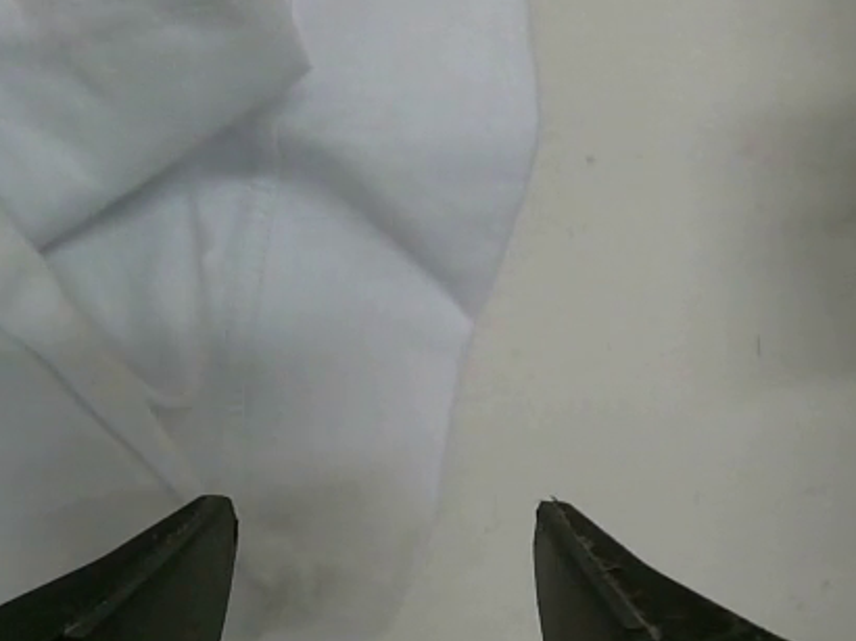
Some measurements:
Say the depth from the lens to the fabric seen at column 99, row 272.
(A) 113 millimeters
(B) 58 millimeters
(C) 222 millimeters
(C) 222 millimeters
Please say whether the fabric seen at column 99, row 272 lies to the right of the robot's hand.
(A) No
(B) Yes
(A) No
